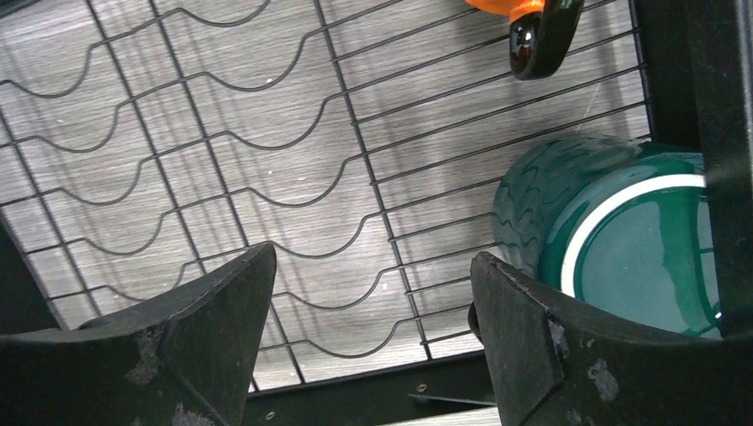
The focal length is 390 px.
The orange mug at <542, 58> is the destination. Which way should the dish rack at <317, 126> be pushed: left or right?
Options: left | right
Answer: right
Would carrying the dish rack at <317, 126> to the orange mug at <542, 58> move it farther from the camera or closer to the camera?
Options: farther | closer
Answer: closer
